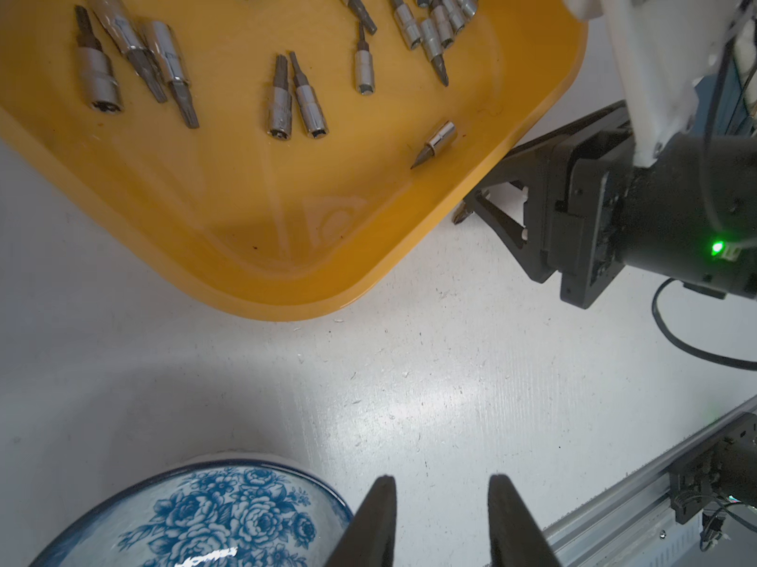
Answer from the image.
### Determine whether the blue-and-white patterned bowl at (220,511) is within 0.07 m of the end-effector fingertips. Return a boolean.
false

